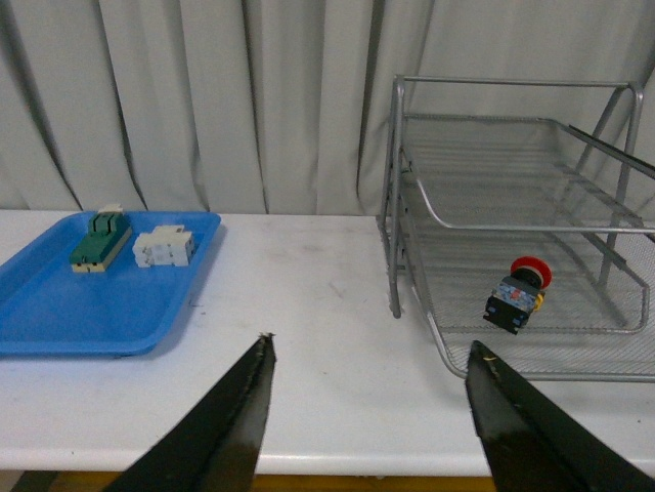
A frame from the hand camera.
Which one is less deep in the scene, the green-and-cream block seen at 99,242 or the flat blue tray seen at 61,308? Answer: the flat blue tray
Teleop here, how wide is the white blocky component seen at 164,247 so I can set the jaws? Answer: 84 millimeters
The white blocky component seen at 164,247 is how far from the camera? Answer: 593 millimeters
